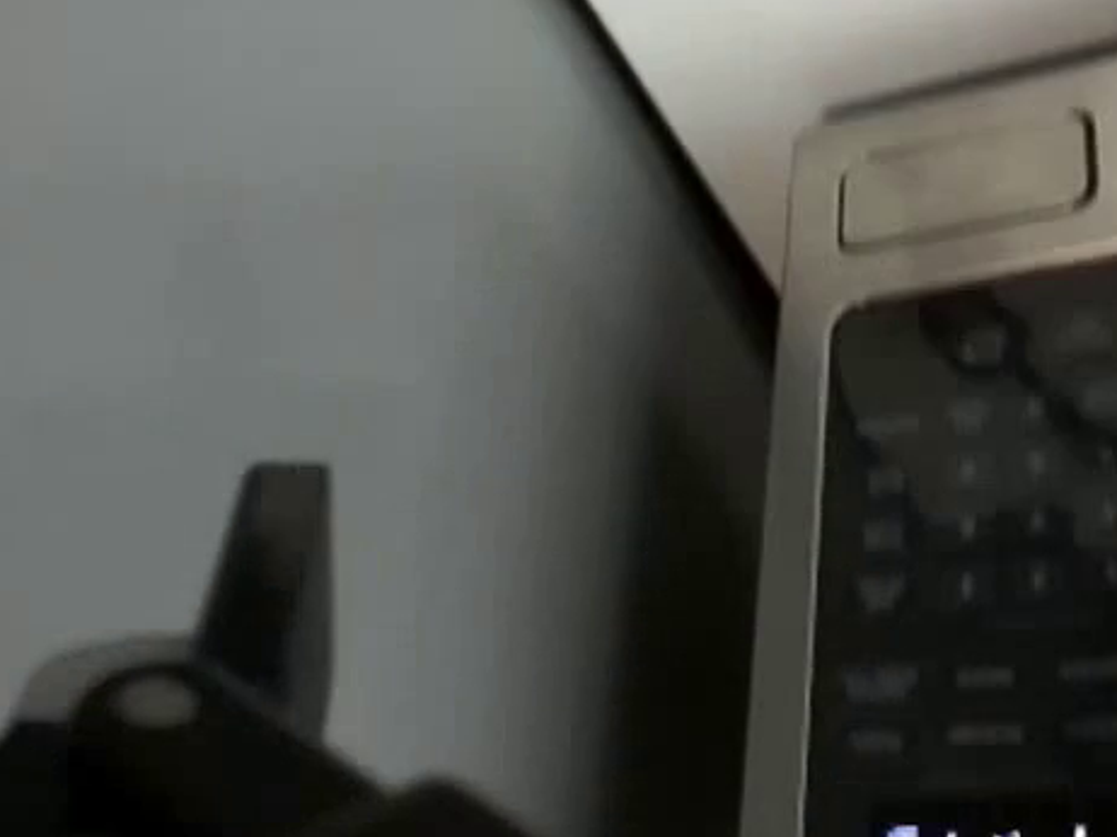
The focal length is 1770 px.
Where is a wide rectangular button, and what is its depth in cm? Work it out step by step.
Position in the image: (987, 177)
Opposite edges: (839, 211), (1092, 156)
Size in the image = sqrt((1092 - 839)^2 + (211 - 156)^2) = 259 px
True size: about 6.5 cm
Depth = focal length * true size / size in the image = 1770 * 6.5 / 259 = 44.4 cm
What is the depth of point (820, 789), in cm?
39.0
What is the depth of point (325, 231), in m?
0.443
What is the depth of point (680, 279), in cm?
57.9
